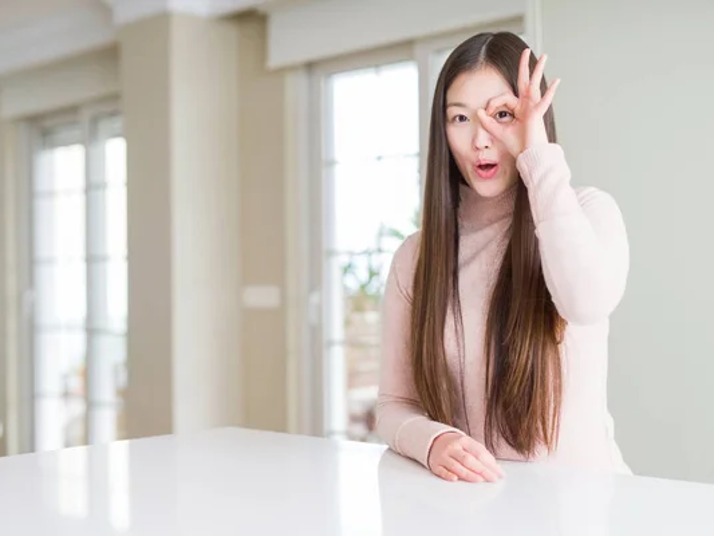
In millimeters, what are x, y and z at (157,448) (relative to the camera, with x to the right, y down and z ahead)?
(-315, 284, 1582)

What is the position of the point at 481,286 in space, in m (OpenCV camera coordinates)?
(0.20, 0.03, 1.64)

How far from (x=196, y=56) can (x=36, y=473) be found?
350cm

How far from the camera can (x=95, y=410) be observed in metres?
5.67

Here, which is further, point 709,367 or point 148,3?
point 148,3

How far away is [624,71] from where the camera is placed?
9.83ft

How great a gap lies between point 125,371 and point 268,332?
130 cm

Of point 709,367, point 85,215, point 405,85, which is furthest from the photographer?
point 85,215

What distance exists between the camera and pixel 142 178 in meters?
4.74

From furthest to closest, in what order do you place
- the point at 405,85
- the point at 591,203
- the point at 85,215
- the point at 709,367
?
the point at 85,215, the point at 405,85, the point at 709,367, the point at 591,203

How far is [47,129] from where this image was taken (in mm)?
6075

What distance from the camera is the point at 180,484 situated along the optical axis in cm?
128

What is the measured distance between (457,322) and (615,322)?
4.98 ft

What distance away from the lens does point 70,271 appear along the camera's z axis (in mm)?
5919

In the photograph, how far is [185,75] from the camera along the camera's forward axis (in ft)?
15.1

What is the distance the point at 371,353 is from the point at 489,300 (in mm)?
2712

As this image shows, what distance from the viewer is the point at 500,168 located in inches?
63.5

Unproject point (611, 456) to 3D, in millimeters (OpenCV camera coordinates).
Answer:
(400, 296, 1576)

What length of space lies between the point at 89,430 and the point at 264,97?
228 cm

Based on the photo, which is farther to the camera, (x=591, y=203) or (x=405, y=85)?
(x=405, y=85)

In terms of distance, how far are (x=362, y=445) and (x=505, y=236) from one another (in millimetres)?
417

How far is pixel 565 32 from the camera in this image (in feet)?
10.3

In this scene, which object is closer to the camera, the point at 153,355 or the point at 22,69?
the point at 153,355
